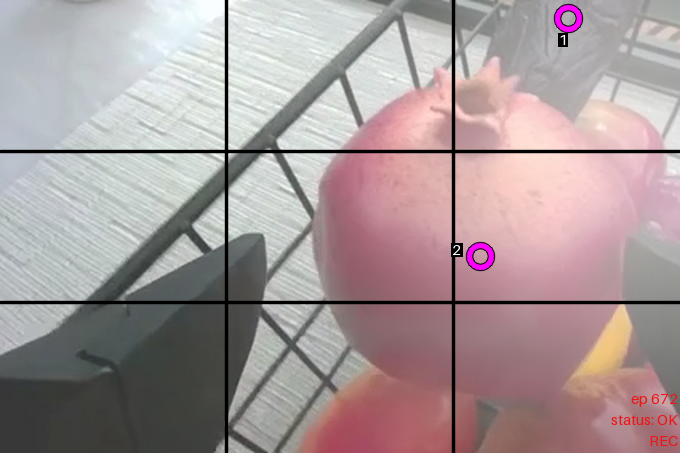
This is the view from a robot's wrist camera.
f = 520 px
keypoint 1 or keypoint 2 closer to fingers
Keypoint 2

